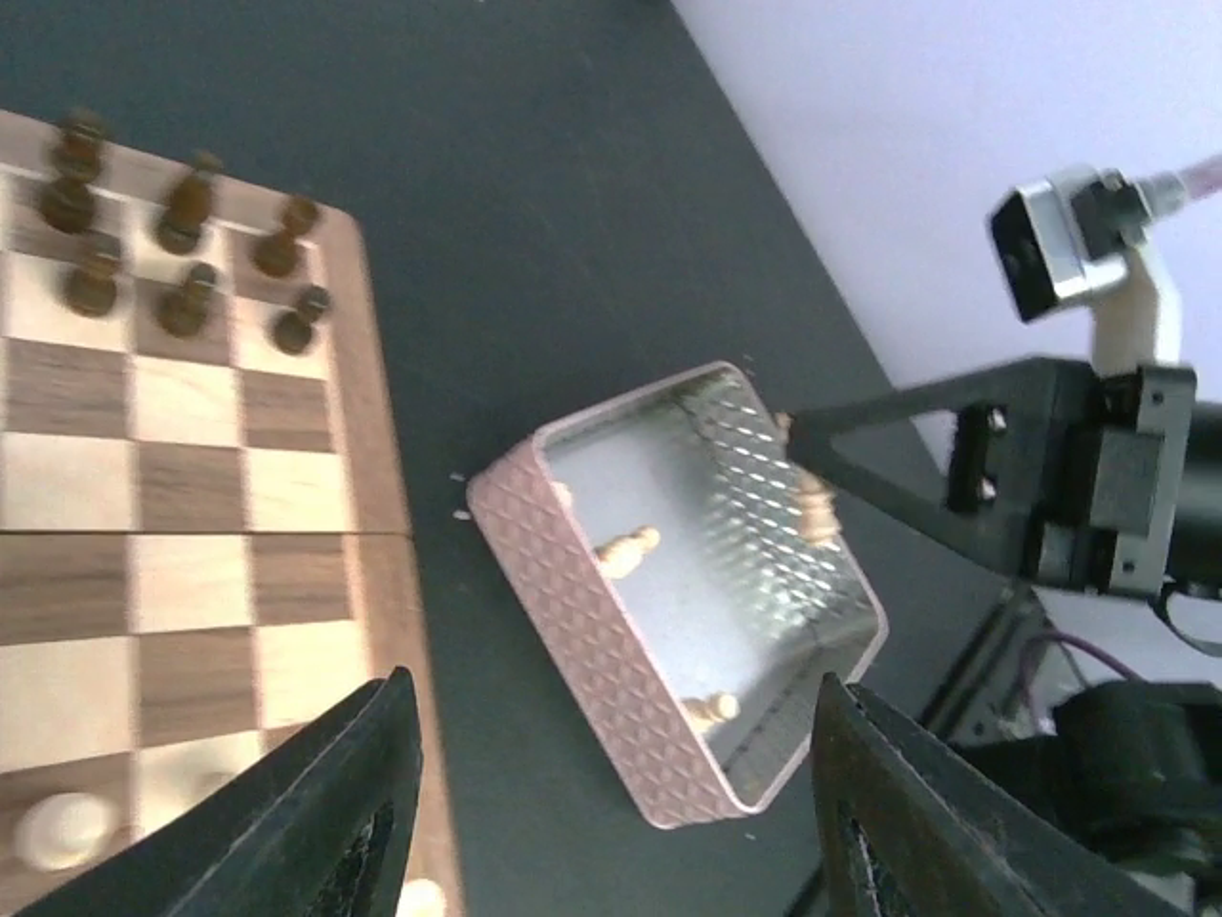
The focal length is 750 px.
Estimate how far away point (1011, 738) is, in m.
0.531
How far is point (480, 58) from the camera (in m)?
0.470
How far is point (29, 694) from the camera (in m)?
0.178
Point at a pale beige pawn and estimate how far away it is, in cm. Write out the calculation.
Position in the image: (65, 831)
Endpoints: (65, 793), (65, 868)
Apparent size = 868 - 793 = 75 px
True size ~ 1.6 cm
Depth = focal length * true size / apparent size = 750 * 1.6 / 75 = 16.0 cm
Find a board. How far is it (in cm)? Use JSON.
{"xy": [210, 562], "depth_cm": 21.7}
